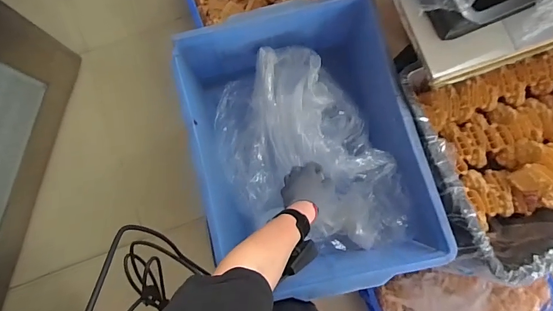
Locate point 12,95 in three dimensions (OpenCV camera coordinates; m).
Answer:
(-0.770, -0.174, 0.935)

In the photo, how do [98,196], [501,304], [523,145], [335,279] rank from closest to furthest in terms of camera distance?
[335,279] < [523,145] < [501,304] < [98,196]

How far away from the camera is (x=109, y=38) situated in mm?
1274

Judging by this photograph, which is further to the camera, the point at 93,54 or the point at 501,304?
the point at 93,54

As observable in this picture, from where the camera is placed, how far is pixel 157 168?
5.129ft

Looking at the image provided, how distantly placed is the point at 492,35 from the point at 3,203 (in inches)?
52.45

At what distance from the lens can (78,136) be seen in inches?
48.65

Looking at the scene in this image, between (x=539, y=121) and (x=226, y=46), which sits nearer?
(x=226, y=46)

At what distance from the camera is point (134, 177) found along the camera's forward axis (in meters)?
1.48

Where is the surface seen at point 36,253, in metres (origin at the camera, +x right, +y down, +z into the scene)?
(-0.890, 0.361, 1.214)

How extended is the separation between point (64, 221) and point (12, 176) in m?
0.32

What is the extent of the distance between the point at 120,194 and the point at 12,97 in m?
0.62

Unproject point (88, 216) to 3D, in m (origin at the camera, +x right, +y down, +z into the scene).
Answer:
(-0.769, 0.247, 1.352)

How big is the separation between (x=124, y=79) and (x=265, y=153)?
90.1 cm

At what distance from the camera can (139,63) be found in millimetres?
1409

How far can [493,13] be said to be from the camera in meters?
0.50

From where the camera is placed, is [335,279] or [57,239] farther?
[57,239]

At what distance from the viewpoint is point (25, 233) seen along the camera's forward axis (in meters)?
1.16

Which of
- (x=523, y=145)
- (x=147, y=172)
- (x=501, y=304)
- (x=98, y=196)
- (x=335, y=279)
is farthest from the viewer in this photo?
(x=147, y=172)

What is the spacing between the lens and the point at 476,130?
81.2cm

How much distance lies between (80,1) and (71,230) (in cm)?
88.9

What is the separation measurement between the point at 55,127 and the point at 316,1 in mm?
1001

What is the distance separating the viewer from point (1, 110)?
35.78 inches
